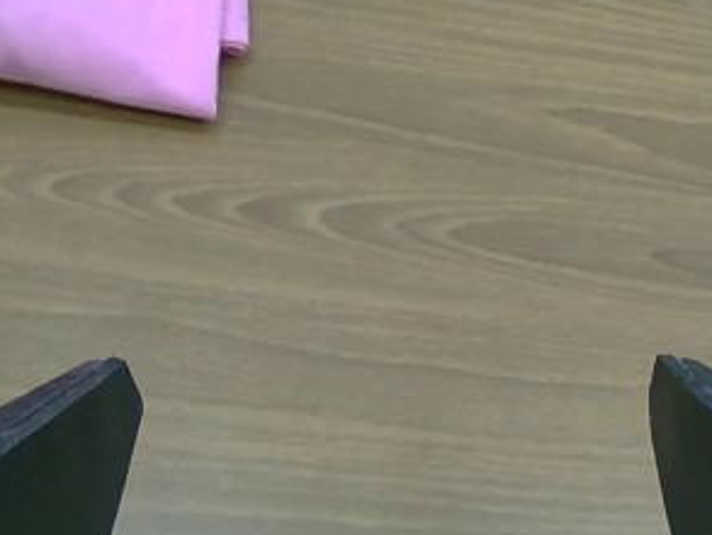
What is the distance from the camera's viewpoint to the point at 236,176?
41.7cm

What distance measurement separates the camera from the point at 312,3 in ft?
1.54

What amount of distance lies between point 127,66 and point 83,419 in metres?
0.30

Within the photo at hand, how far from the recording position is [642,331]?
40.2cm

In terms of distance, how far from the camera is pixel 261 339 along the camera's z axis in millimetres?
382

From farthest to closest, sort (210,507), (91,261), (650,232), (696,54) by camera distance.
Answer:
1. (696,54)
2. (650,232)
3. (91,261)
4. (210,507)

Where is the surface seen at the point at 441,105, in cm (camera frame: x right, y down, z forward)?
(4.1, -7.6, 44.9)

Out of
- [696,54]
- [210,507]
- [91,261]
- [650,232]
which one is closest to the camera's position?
[210,507]

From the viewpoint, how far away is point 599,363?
393mm

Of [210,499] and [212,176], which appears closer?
[210,499]

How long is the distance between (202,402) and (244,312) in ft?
0.14

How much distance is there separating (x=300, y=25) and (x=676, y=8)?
205mm

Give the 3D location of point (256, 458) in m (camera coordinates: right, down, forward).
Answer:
(-0.037, 0.071, 0.359)

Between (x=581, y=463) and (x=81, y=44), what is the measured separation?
26.6cm

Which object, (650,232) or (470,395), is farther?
(650,232)

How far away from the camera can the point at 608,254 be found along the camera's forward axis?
0.42 meters

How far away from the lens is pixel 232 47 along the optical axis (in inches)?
17.11

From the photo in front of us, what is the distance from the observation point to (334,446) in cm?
36.4

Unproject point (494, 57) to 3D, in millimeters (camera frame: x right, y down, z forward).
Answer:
(69, -104, 468)

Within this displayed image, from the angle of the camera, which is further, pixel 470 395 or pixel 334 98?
pixel 334 98

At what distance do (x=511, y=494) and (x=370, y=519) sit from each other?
56 millimetres

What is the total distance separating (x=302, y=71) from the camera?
1.474ft

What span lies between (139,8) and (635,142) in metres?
0.24
